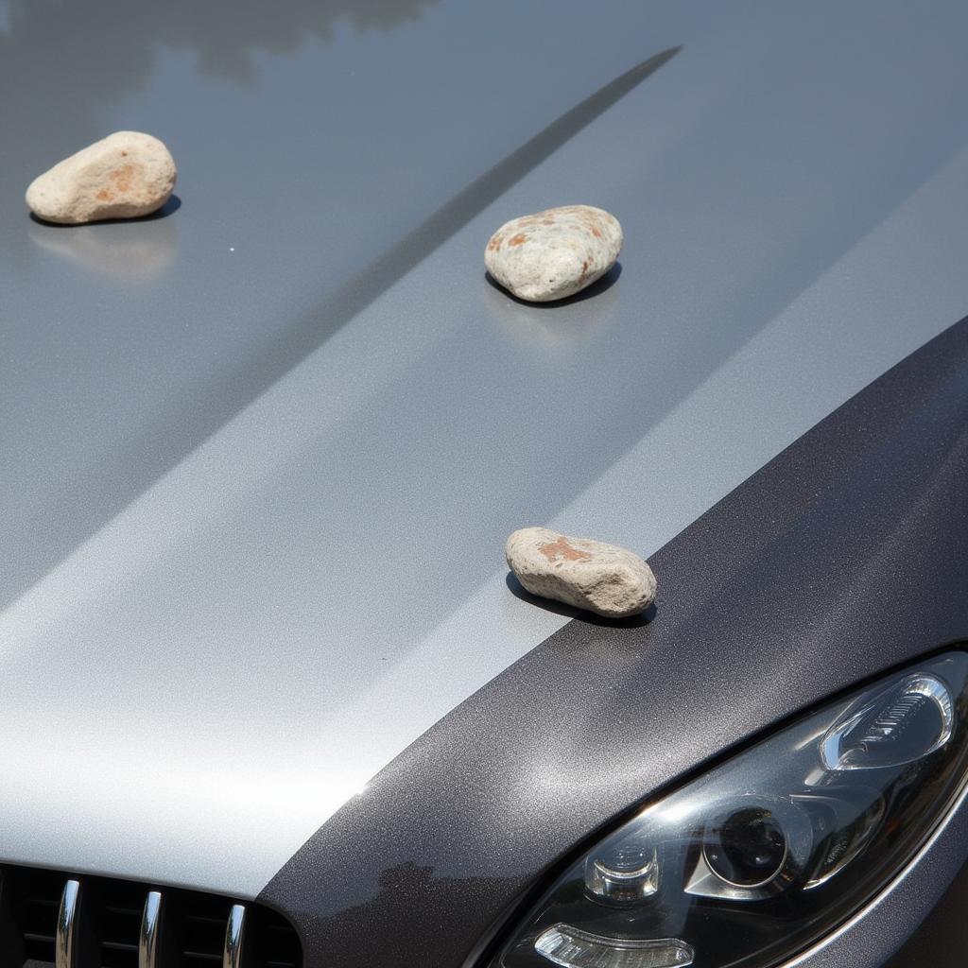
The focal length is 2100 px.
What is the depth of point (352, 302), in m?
1.96
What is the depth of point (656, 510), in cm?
171.1
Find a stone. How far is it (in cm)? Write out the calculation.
Position in the image: (579, 572)
Edges: (505, 547), (653, 596)
Apparent span = sqrt((653 - 505)^2 + (596 - 547)^2) = 156 px
Real span: about 12.0 cm
Depth = focal length * real span / apparent span = 2100 * 12.0 / 156 = 161.5 cm
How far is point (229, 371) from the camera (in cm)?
187.2
